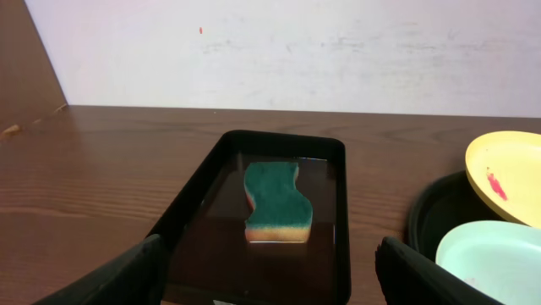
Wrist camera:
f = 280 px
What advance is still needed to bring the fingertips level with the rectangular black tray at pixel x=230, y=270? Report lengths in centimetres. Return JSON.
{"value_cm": 12.2}

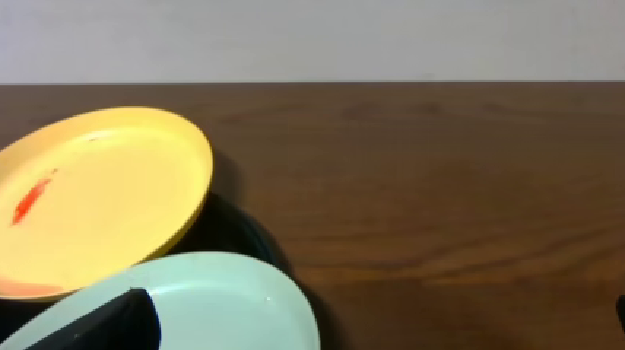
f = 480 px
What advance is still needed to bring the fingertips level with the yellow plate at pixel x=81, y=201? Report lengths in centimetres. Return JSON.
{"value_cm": 23.5}

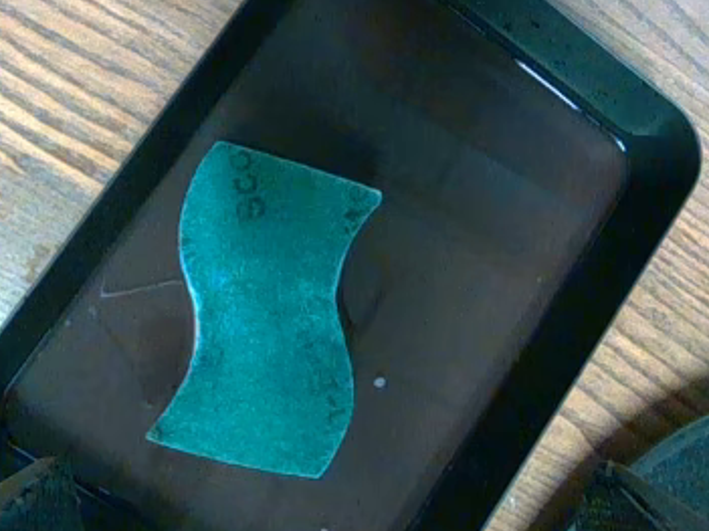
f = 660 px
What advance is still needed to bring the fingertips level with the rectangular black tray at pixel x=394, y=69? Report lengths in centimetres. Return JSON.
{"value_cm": 22.4}

